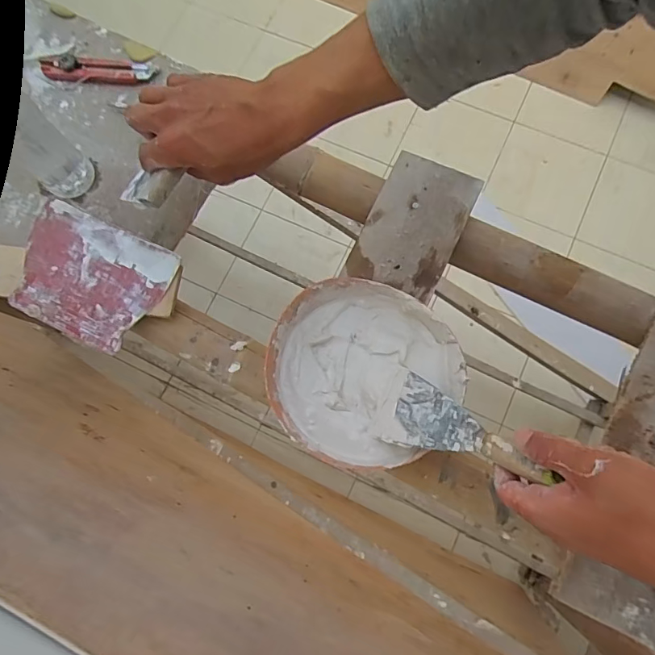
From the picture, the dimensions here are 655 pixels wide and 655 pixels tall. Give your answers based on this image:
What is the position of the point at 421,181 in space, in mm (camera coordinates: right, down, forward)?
(105, -164, 515)

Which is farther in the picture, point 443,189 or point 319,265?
point 319,265

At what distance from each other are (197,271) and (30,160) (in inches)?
49.68

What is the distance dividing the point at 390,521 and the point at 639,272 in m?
1.36

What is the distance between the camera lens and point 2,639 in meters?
0.53

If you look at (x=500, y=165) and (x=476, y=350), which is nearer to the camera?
(x=476, y=350)

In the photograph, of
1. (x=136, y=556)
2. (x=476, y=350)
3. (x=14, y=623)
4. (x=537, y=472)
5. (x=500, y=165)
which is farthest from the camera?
(x=500, y=165)

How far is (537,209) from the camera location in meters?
1.80

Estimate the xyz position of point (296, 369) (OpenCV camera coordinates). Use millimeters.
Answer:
(-31, 42, 462)

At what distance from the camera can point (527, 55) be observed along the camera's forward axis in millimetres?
295

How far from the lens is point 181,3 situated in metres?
1.98

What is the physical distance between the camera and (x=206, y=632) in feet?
2.21

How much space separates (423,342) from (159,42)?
2.29 metres

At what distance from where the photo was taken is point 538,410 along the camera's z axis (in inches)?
64.24

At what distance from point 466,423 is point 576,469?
111mm

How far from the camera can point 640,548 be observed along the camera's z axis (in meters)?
0.24

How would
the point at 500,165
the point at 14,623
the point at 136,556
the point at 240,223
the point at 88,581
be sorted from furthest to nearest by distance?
the point at 500,165 > the point at 240,223 > the point at 136,556 > the point at 88,581 > the point at 14,623

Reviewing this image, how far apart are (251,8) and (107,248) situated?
186.6cm

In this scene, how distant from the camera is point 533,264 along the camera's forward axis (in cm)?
50.6

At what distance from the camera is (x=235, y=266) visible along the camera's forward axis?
1.71m

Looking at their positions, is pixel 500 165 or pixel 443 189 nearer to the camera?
pixel 443 189

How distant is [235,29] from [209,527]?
1986 mm

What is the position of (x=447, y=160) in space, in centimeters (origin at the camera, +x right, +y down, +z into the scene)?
(48.4, -67.3, 186.1)
